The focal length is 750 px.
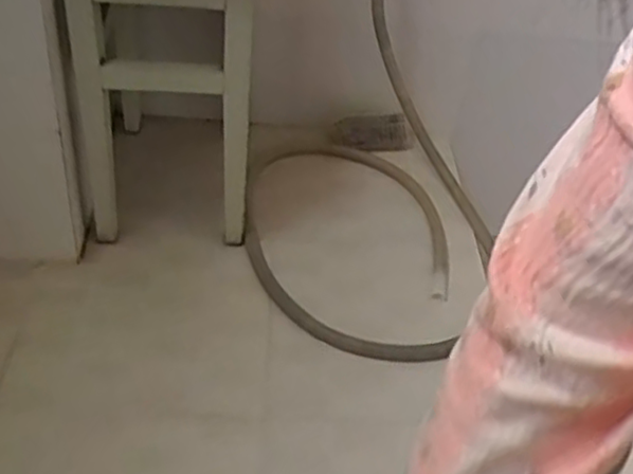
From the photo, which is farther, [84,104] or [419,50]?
[419,50]

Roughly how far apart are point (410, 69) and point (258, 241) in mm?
362

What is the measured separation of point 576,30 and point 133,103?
0.743m

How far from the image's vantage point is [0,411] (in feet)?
2.691

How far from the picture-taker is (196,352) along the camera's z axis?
2.969 feet

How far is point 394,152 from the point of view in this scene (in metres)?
1.272

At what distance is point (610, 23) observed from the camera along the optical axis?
123.9cm

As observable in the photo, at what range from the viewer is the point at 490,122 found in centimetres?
126.1

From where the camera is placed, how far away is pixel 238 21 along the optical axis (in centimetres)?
86.4

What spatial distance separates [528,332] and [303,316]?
0.678 meters

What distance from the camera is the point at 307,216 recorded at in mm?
1137

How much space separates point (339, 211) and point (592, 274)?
2.944 feet

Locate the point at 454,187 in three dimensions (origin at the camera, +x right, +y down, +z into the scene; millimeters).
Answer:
(218, -78, 1173)

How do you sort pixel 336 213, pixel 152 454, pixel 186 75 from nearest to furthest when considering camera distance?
pixel 152 454 < pixel 186 75 < pixel 336 213

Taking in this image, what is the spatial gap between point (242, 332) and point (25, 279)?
0.966ft

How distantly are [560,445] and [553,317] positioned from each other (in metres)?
0.061

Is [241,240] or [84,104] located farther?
[241,240]

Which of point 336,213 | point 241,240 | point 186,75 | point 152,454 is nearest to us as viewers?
point 152,454

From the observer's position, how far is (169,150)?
1.240m

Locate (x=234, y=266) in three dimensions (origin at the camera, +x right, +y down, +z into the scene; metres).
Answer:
(-0.114, 0.040, 1.039)

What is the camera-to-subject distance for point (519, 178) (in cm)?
130.6

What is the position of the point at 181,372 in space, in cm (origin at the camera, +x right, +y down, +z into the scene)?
(-15.7, 15.8, 88.0)

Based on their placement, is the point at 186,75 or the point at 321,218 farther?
the point at 321,218
